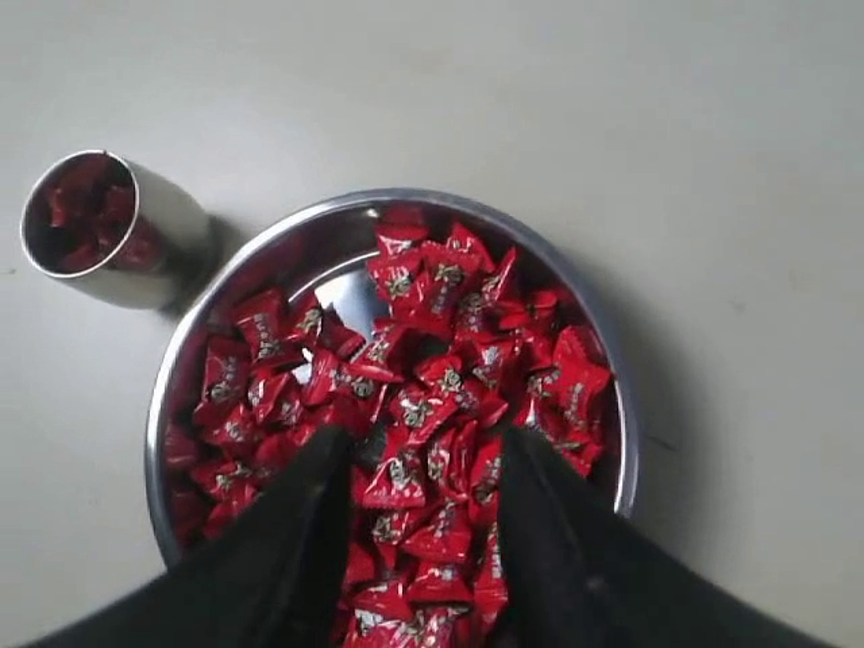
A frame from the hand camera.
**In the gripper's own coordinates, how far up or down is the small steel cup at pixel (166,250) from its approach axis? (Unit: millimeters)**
Down: 25 mm

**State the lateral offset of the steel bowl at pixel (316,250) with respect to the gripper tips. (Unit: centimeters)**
Left: 5.7 cm

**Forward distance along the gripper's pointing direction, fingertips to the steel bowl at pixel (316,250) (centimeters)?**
Approx. 23.8 cm

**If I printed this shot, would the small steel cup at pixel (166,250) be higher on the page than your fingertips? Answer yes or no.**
Yes

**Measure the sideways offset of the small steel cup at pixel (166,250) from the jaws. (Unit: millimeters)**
Left: 130 mm

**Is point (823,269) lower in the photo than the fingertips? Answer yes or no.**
No

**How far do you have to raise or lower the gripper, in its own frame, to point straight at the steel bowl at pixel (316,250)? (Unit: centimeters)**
Down: 2.9 cm

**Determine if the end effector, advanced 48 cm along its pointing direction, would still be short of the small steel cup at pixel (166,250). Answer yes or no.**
No

